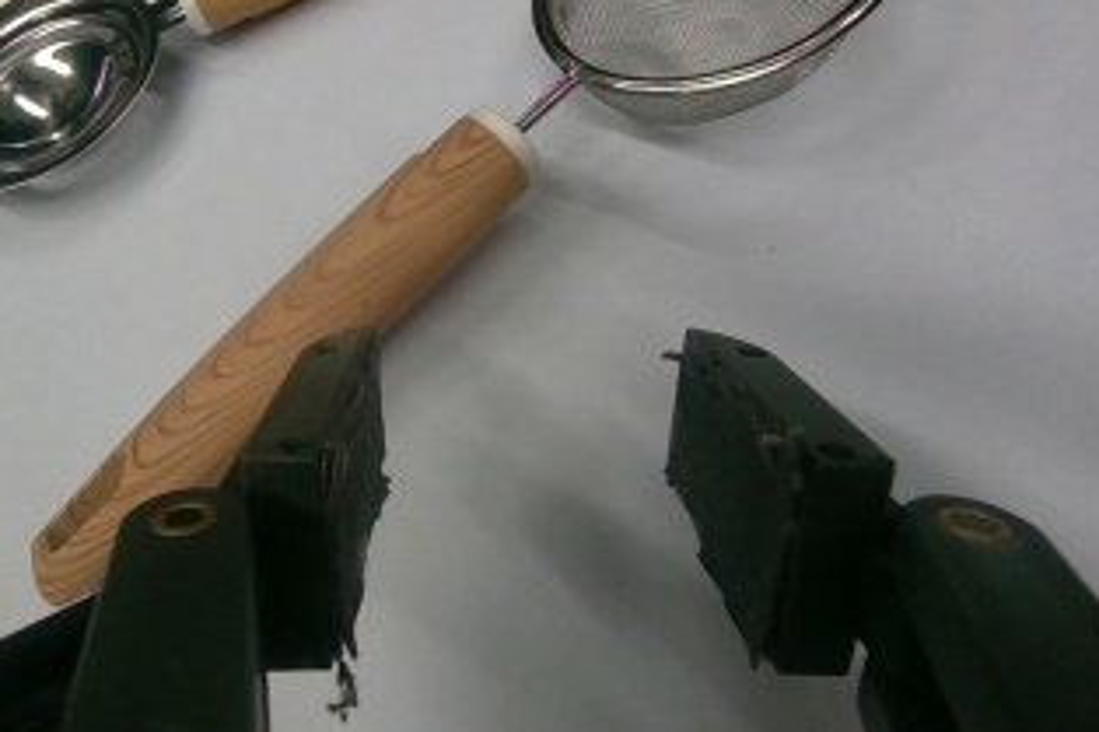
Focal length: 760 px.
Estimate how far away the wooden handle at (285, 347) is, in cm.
13.8
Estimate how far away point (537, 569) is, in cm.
13.3
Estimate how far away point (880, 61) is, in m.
0.158
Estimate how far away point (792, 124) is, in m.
0.157
